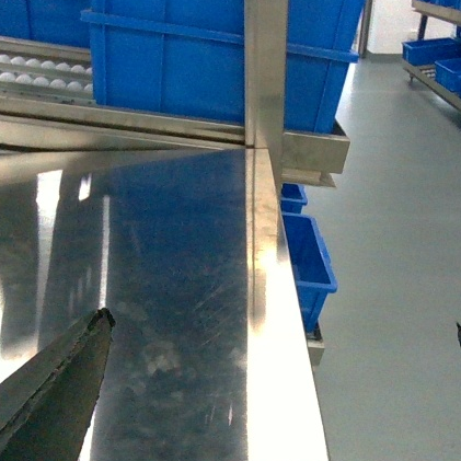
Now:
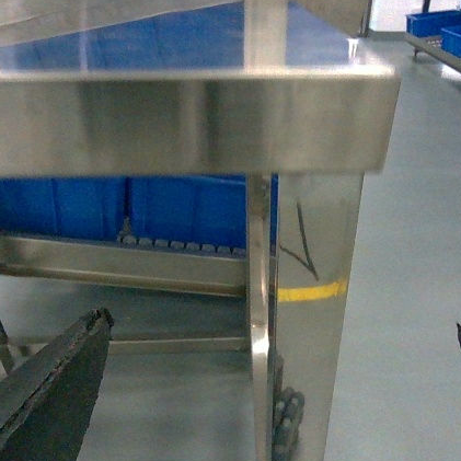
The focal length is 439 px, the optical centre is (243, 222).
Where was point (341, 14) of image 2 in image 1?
[327, 157]
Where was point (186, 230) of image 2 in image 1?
hidden
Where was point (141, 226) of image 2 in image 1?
hidden
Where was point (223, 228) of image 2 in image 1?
hidden
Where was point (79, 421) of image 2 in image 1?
on the gripper
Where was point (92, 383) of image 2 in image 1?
on the gripper
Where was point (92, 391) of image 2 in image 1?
on the gripper
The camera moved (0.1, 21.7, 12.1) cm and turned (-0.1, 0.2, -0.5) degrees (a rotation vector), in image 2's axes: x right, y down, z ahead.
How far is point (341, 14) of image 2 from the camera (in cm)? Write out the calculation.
Match in image 1: (327, 157)
Lens distortion: small
With the camera's turn undone = (327, 157) rotated by (0.1, -0.2, 0.5) degrees = (326, 157)
Parallax in y = 157 - 14 = 143 px
Pixels from centre = 157 - 222 = -65 px
Depth = (focal length * move down - pixels from centre * move ahead) / parallax = (439 * 21.7 - (-65) * 12.1) / 143 = (9526.3 - (-786.5)) / 143 = 10312.8 / 143 = 72.1 cm
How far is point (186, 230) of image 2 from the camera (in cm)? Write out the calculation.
Match in image 1: hidden, so can't triangulate
Estimated depth: about 98.2 cm
